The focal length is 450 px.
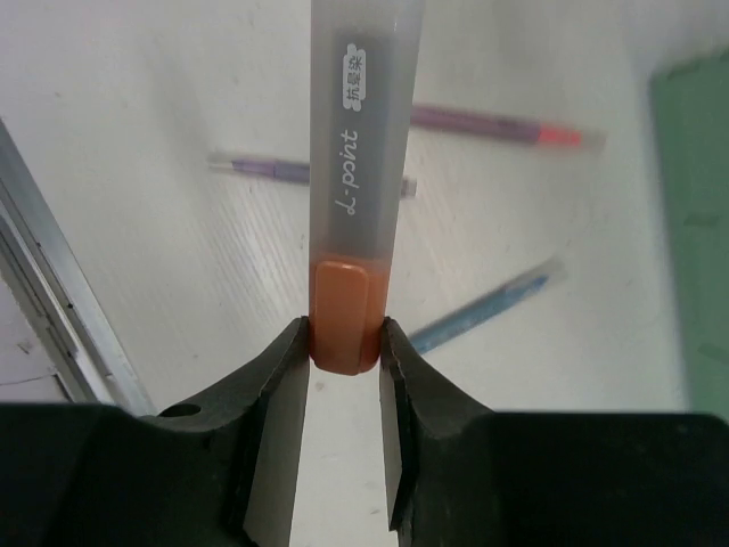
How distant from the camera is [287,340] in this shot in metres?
0.121

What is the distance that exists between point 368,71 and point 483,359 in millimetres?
238

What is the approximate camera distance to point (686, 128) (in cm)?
25.5

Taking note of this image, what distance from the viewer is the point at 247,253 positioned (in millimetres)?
281

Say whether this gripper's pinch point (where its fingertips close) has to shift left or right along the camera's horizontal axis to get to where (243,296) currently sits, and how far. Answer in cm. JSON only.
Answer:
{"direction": "left", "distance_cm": 7.2}

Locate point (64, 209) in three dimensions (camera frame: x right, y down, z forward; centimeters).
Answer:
(-18.5, -4.4, 27.2)

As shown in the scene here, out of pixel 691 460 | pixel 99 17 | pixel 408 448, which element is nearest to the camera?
pixel 691 460

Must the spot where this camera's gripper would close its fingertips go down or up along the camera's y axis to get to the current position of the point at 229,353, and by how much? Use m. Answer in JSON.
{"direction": "down", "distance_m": 0.032}

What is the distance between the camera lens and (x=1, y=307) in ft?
0.905

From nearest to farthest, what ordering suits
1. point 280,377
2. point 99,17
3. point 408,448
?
point 408,448
point 280,377
point 99,17

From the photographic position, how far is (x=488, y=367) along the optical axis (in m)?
0.302

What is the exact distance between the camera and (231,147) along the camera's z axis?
0.883ft

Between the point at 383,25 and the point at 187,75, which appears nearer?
the point at 383,25

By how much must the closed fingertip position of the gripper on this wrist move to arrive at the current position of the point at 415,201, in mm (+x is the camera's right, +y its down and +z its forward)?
(38, -66, 130)

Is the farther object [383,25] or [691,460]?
[383,25]

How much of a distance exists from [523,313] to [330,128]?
0.744ft

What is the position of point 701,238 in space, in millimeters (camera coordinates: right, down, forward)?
(199, -25, 261)

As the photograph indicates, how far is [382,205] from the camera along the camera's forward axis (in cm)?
11.8

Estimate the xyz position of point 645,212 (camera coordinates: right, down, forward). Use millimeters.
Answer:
(182, -44, 287)

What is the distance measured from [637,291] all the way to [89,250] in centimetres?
35.6

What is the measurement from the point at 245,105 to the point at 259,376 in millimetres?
218

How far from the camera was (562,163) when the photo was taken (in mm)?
279

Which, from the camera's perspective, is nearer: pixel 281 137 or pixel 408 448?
pixel 408 448

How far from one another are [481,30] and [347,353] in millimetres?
224

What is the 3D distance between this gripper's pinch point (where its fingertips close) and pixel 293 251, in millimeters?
143

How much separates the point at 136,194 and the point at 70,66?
0.262 feet

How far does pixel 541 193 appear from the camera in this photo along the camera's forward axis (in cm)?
28.2
